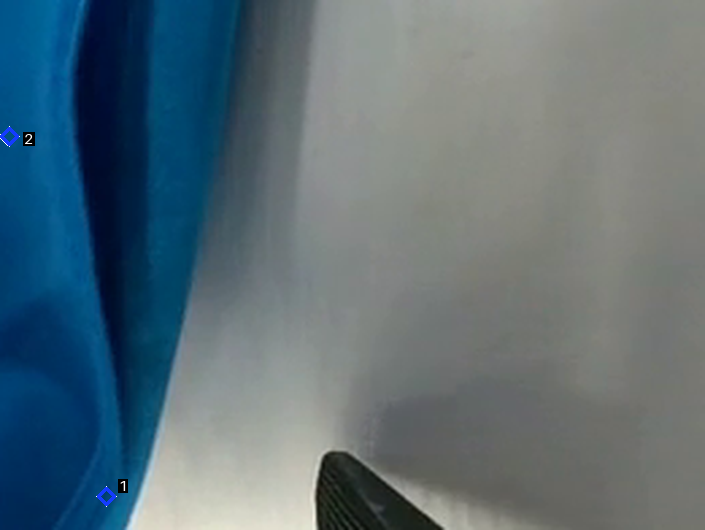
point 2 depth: 168 mm.
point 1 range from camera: 158 mm.
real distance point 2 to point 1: 60 mm.
